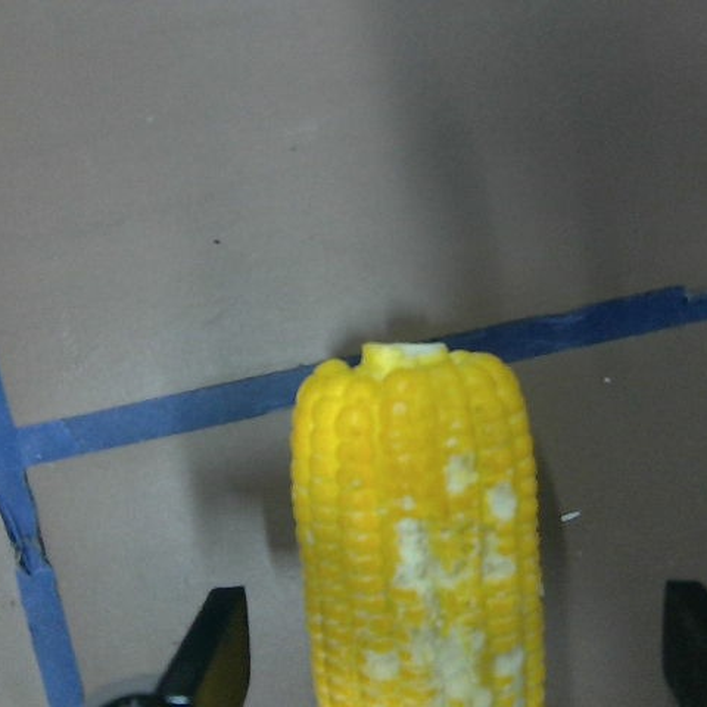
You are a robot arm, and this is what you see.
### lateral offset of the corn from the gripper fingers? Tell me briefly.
0.4 inches to the left, roughly.

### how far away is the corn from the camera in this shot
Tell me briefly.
Around 4.8 inches.

